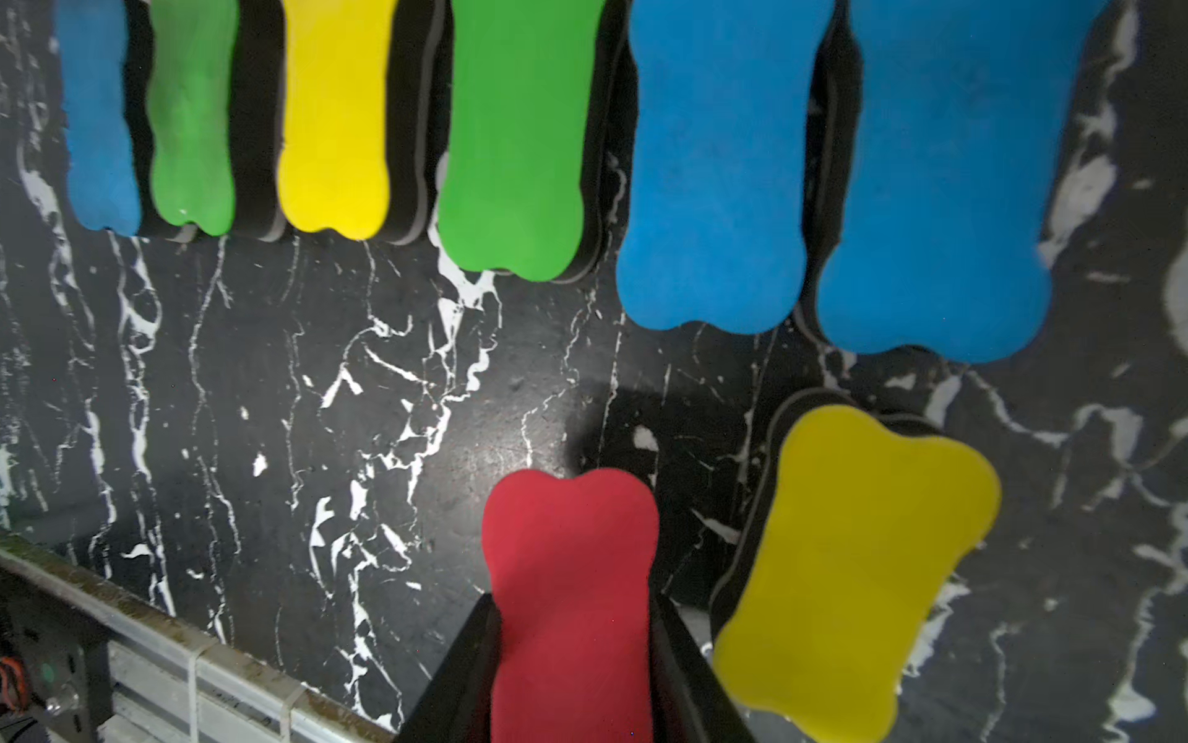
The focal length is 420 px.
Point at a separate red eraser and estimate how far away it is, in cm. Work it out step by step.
Pixel: (571, 535)
Endpoints: (497, 606), (648, 606)
Size in the image = 648 - 497 = 151 px
True size ~ 3.0 cm
Distance = focal length * true size / size in the image = 420 * 3.0 / 151 = 8.3 cm
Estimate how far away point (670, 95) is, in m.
0.087
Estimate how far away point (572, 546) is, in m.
0.084
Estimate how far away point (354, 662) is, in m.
0.165
